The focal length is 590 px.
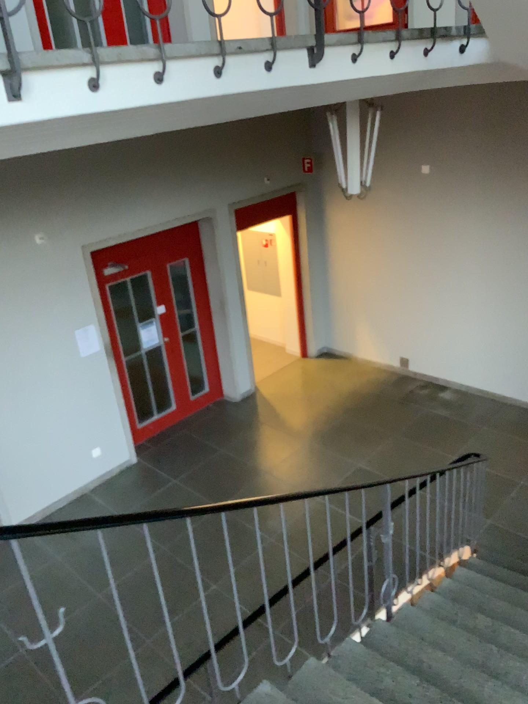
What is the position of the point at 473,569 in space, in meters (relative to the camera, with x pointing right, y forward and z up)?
(1.48, 4.16, -1.59)

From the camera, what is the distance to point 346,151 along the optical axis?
188 inches

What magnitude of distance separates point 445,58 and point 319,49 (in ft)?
3.03

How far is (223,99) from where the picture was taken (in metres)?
2.51

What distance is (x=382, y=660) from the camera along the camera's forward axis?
281 cm

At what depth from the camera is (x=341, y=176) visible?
493 centimetres

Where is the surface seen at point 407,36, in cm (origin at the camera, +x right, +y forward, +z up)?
(76, 311, 163)

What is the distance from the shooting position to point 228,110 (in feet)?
8.81

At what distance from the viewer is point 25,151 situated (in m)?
2.19

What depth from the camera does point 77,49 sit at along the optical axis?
1.98 meters

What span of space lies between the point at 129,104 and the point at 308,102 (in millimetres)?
1171

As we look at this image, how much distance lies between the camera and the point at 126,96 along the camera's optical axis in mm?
2178

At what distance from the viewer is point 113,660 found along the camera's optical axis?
4.08m

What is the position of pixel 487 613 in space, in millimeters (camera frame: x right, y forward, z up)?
(1332, 3506, -1599)
